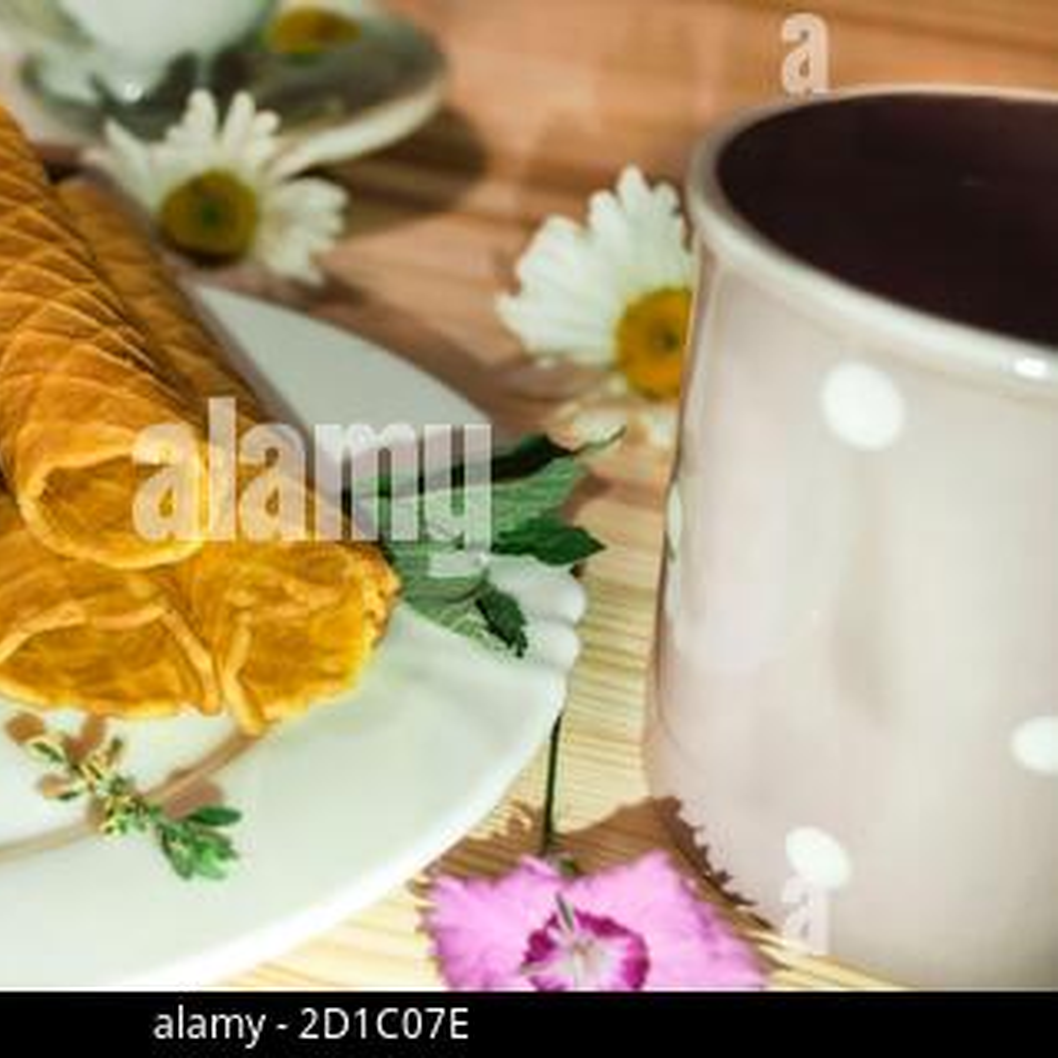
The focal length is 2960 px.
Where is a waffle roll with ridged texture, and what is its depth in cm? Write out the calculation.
Pixel: (266, 572)
Opposite edges: (94, 187), (326, 691)
Span in the image = √((326 − 94)² + (691 − 187)²) = 555 px
True span ≈ 8.7 cm
Distance = focal length × true span / span in the image = 2960 × 8.7 / 555 = 46.4 cm
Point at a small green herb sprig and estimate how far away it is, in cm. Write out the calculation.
Pixel: (462, 562)
Opposite edges: (402, 578), (611, 442)
Span in the image = √((611 − 402)² + (578 − 442)²) = 249 px
True span ≈ 4.1 cm
Distance = focal length × true span / span in the image = 2960 × 4.1 / 249 = 48.7 cm
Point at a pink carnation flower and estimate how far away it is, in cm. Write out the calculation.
Pixel: (585, 933)
Opposite edges: (426, 923), (751, 950)
Span in the image = √((751 − 426)² + (950 − 923)²) = 326 px
True span ≈ 4.7 cm
Distance = focal length × true span / span in the image = 2960 × 4.7 / 326 = 42.7 cm
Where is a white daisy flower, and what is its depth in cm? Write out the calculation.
Pixel: (227, 187)
Opposite edges: (107, 131), (336, 240)
Span in the image = √((336 − 107)² + (240 − 131)²) = 254 px
True span ≈ 5.4 cm
Distance = focal length × true span / span in the image = 2960 × 5.4 / 254 = 62.9 cm
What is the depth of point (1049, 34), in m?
0.805
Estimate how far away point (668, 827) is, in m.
0.452
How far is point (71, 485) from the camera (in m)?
0.487
